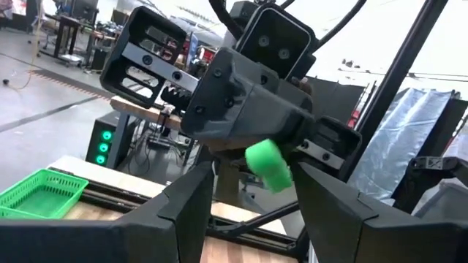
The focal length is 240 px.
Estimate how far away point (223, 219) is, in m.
0.71
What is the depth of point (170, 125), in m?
1.61
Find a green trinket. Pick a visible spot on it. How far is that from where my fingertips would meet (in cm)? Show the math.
Where the fingertips would meet: pixel (257, 174), depth ≈ 11.0 cm
Green trinket: pixel (268, 164), depth ≈ 9.5 cm
Forward = object depth − fingertip depth = 9.5 − 11.0 = -1.5 cm
Right of the fingertips ≈ 0.3 cm
Down from the fingertips ≈ -0.7 cm
Straight-line distance = √(forward² + right² + down²) = √((-1.5)² + 0.3² + (-0.7)²) = 1.7 cm
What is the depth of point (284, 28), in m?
0.18
